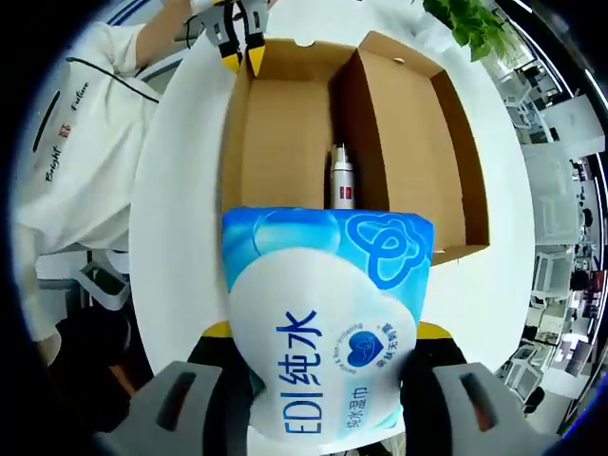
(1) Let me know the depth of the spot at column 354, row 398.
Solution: Its depth is about 6.2 centimeters.
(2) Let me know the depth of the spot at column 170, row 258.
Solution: Its depth is about 21.5 centimeters.
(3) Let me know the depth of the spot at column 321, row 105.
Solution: Its depth is about 26.3 centimeters.
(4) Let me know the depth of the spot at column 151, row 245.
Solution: Its depth is about 20.8 centimeters.
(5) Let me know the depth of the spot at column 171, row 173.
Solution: Its depth is about 21.9 centimeters.
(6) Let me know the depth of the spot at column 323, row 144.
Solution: Its depth is about 26.1 centimeters.
